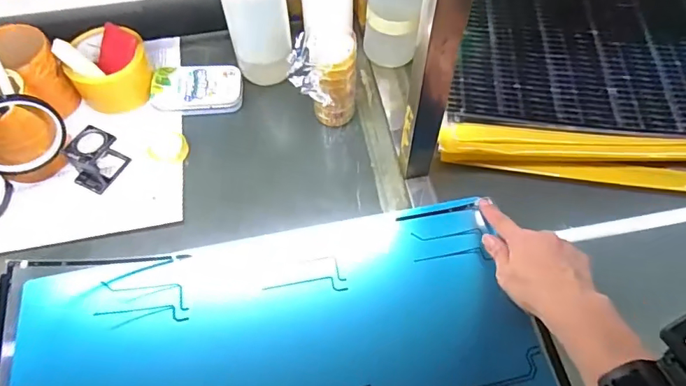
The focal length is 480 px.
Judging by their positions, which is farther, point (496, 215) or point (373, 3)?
point (373, 3)

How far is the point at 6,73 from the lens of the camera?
0.530 m

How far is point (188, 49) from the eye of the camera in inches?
26.81

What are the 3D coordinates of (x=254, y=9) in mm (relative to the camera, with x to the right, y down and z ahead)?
(-103, -212, 555)

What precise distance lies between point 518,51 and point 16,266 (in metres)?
0.641

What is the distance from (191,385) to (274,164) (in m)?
0.259

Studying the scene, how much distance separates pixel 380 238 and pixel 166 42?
0.429 metres

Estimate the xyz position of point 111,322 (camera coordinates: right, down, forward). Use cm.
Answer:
(-23.1, 12.9, 48.3)

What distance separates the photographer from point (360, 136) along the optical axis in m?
0.597

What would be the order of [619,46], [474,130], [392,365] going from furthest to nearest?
[619,46], [474,130], [392,365]

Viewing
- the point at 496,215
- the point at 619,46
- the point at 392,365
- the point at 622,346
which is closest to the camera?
the point at 622,346

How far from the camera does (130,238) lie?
53.4cm

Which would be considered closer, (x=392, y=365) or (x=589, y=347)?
(x=589, y=347)

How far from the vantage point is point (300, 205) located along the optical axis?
0.559 meters

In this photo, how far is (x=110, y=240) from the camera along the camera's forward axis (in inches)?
21.09

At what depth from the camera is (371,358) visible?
456 millimetres

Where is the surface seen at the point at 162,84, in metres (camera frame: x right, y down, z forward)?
(-0.230, -0.139, 0.614)

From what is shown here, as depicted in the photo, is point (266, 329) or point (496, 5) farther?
point (496, 5)

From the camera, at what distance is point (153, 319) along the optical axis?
0.482 metres

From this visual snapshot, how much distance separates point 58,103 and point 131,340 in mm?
322

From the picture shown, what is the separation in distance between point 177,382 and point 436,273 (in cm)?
27.2

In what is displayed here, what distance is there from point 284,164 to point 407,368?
0.898ft

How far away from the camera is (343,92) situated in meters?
0.558
